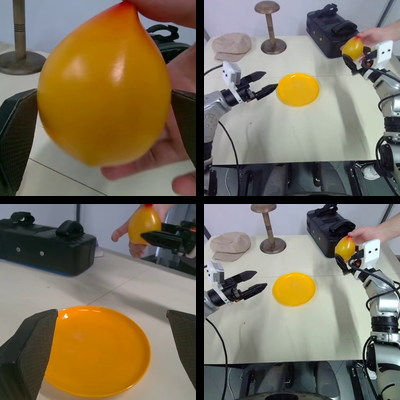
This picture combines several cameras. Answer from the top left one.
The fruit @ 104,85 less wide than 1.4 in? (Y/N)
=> N
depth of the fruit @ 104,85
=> Somewhere near 76 mm.
